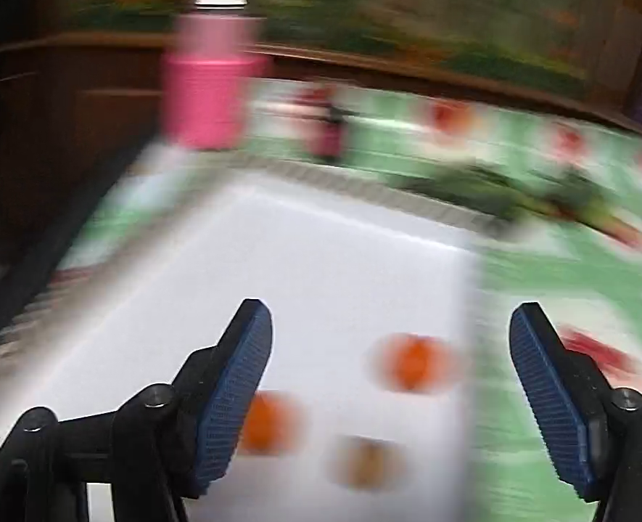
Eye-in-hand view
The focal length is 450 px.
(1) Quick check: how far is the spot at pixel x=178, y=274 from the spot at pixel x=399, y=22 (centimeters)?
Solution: 119.3 centimeters
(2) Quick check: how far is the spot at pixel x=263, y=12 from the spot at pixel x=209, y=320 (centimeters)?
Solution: 115.5 centimeters
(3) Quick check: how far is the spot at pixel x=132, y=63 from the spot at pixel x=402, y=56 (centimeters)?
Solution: 80.2 centimeters
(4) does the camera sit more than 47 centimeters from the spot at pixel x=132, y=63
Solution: yes
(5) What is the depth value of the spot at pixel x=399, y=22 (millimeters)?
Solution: 1189 millimeters
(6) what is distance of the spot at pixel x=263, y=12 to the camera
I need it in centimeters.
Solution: 114.4 centimeters
